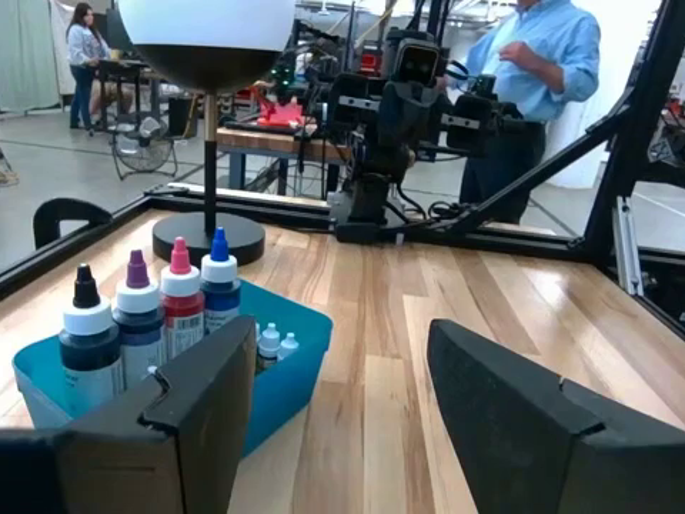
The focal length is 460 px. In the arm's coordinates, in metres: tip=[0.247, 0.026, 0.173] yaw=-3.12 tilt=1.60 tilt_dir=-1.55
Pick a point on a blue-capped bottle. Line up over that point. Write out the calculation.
Blue-capped bottle: at (221, 287)
Where the gripper would land: below the picture
Error right in the picture ≈ -0.072 m
Error up in the picture ≈ 0.236 m
Picture right, in the arm's axes = (cos(yaw), sin(yaw)) = (cos(-3.12), sin(-3.12)) = (-1.000, -0.022)
Picture up, in the arm's axes = (-sin(yaw), cos(yaw)) = (0.022, -1.000)
Move = error right × picture right + error up × picture up = -0.072 × (-1.000, -0.022) + 0.236 × (0.022, -1.000) = (0.077, -0.234) m
Target = tip + move = (0.247, 0.026) + (0.077, -0.234) = (0.324, -0.208) m
Length of the move = √(0.077² + (-0.234)²) = 0.246 m
Lined up to begin with (within 0.02 m)? 0.246 ≥ 0.02, so no
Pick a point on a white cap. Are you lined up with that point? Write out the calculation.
White cap: at (87, 321)
Where the gripper would land: below the picture
Error right in the picture ≈ -0.136 m
Error up in the picture ≈ 0.149 m
Picture right, in the arm's axes = (cos(yaw), sin(yaw)) = (cos(-3.12), sin(-3.12)) = (-1.000, -0.022)
Picture up, in the arm's axes = (-sin(yaw), cos(yaw)) = (0.022, -1.000)
Move = error right × picture right + error up × picture up = -0.136 × (-1.000, -0.022) + 0.149 × (0.022, -1.000) = (0.139, -0.146) m
Target = tip + move = (0.247, 0.026) + (0.139, -0.146) = (0.386, -0.120) m
Length of the move = √(0.139² + (-0.146)²) = 0.202 m
Lined up (within 0.02 m)? 0.202 ≥ 0.02, so no
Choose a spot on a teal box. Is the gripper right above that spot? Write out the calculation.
Teal box: at (284, 384)
Where the gripper would land: below the picture
Error right in the picture ≈ -0.017 m
Error up in the picture ≈ 0.174 m
Picture right, in the arm's axes = (cos(yaw), sin(yaw)) = (cos(-3.12), sin(-3.12)) = (-1.000, -0.022)
Picture up, in the arm's axes = (-sin(yaw), cos(yaw)) = (0.022, -1.000)
Move = error right × picture right + error up × picture up = -0.017 × (-1.000, -0.022) + 0.174 × (0.022, -1.000) = (0.021, -0.174) m
Target = tip + move = (0.247, 0.026) + (0.021, -0.174) = (0.268, -0.148) m
Length of the move = √(0.021² + (-0.174)²) = 0.175 m
Lined up (within 0.02 m)? 0.175 ≥ 0.02, so no
